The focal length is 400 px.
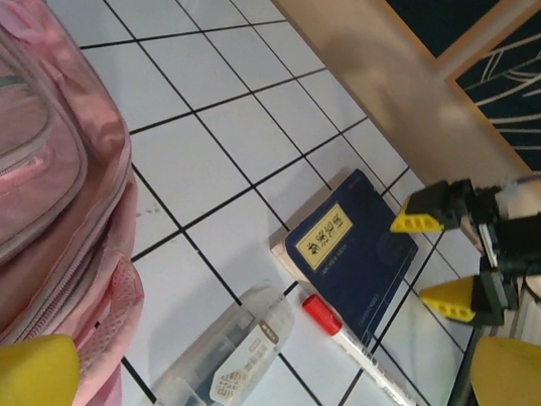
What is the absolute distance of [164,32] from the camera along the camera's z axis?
17.99 inches

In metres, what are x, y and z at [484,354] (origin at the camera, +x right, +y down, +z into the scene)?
(0.049, 0.035, 0.090)

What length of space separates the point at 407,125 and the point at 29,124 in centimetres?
55.2

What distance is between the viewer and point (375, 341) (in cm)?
39.5

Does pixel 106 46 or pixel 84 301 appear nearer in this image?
pixel 84 301

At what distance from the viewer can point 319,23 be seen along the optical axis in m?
0.669

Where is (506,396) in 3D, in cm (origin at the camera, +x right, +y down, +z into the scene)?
(5.0, 4.1, 8.2)

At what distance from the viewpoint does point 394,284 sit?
0.445 meters

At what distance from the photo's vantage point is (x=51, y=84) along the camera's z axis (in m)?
0.287

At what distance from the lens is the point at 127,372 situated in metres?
0.260

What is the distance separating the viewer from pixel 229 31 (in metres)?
0.529

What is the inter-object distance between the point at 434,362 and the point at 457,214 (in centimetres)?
17.4

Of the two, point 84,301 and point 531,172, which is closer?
point 84,301

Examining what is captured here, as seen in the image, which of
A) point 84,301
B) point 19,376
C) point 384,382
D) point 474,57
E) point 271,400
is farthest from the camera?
point 474,57

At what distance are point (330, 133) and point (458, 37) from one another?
0.764 feet

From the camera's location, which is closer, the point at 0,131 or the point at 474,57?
the point at 0,131

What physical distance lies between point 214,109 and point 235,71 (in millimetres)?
84

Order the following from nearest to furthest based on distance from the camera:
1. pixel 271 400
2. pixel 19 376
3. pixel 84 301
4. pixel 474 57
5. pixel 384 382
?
pixel 19 376 → pixel 84 301 → pixel 271 400 → pixel 384 382 → pixel 474 57

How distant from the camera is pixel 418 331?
0.437 m

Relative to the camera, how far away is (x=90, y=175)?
0.880 ft

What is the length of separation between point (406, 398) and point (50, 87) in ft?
1.280

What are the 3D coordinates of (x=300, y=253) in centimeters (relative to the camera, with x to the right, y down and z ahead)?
(2.9, 4.9, 38.7)

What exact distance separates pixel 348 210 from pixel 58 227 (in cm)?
31.0
